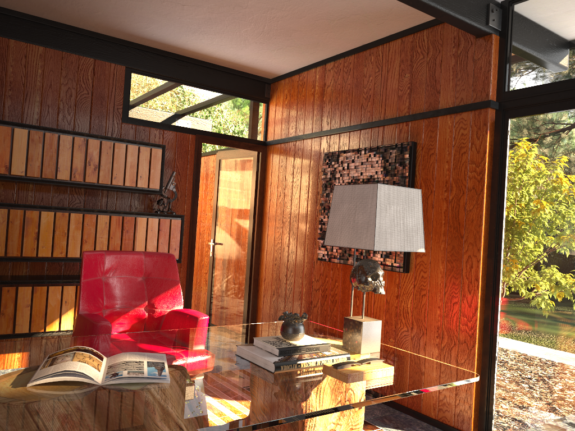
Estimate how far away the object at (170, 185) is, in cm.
403.9
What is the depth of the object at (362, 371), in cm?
185.2
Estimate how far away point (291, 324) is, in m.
1.99
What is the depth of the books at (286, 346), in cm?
202.3
